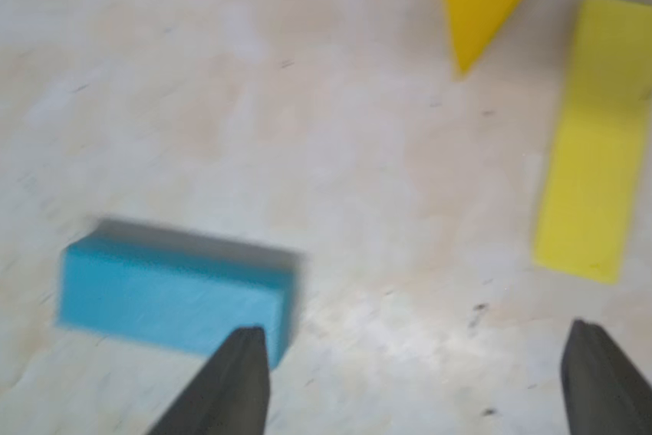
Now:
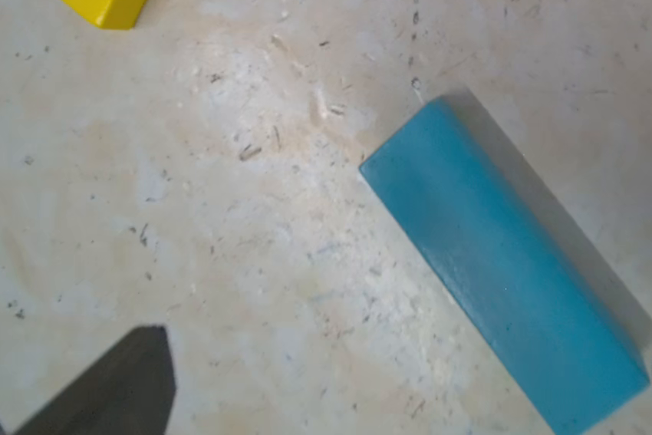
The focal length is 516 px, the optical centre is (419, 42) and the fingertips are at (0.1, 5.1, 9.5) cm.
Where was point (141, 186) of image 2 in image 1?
out of view
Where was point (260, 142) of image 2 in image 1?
[18, 361]
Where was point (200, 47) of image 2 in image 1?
out of view
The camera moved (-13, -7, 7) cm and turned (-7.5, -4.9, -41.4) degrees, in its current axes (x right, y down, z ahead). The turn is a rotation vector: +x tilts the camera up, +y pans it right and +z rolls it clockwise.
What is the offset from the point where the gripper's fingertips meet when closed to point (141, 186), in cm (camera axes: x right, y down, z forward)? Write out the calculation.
In image 1: out of view, so can't triangulate
Estimated depth ~ 18.0 cm
Right of the camera ~ -9.7 cm
Down from the camera ~ 4.7 cm
Offset = (right, down, depth) - fingertips = (-9.7, 4.7, 18.0) - (0.1, 5.1, 9.5) = (-9.8, -0.4, 8.5) cm
Between the fingers? no
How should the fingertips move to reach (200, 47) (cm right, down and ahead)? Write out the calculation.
In image 1: out of view, so can't triangulate
Estimated depth ~ 17.4 cm
Right of the camera = (x - centre x) * depth / focal length = (200 - 419) * 17.4 / 516 = -7.4 cm
Down from the camera = (y - centre y) * depth / focal length = (47 - 42) * 17.4 / 516 = 0.2 cm
Offset = (right, down, depth) - fingertips = (-7.4, 0.2, 17.4) - (0.1, 5.1, 9.5) = (-7.5, -4.9, 7.9) cm
Between the fingers? no
